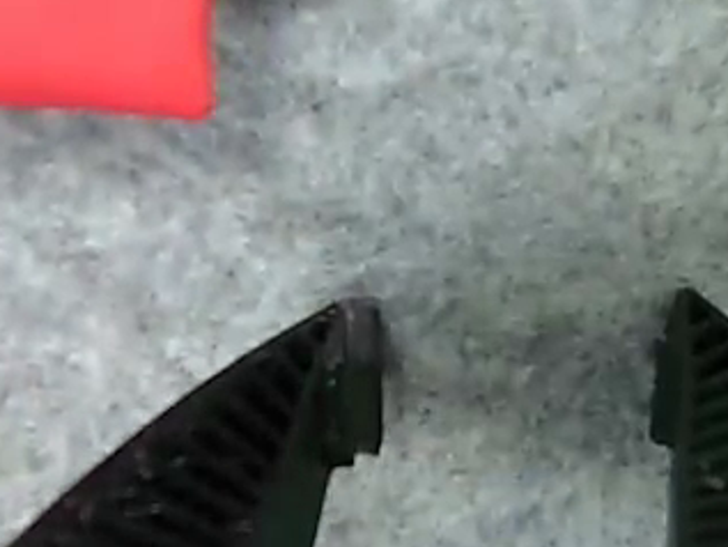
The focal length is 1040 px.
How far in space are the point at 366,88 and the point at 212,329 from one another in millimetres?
41

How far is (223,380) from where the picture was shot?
11.5cm

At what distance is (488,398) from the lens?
0.486 feet

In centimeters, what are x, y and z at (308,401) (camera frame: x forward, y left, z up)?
(11.4, 0.6, -1.3)

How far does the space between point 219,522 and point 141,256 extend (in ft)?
0.180

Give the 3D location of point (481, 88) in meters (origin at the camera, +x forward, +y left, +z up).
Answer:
(0.130, -0.015, 0.023)

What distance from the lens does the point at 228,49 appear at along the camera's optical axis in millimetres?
130

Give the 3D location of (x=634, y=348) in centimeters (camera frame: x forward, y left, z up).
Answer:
(14.3, -3.7, -1.0)

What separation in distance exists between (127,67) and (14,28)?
0.012 m

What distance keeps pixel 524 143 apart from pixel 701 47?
25 millimetres

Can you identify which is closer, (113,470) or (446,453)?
(113,470)

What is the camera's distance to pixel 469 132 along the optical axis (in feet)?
0.434

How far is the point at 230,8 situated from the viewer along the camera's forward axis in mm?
128

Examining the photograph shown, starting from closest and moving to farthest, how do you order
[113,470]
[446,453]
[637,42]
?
[113,470] → [637,42] → [446,453]

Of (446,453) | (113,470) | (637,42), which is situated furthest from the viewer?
(446,453)

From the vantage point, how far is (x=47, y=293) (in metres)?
0.146

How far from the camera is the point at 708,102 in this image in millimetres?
127

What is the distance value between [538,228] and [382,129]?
0.96 inches

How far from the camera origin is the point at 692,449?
10.0 cm

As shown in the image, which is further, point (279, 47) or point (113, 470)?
point (279, 47)

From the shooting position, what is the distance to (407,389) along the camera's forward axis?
0.148 metres

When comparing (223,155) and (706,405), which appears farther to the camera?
(223,155)

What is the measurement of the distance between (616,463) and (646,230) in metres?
0.036
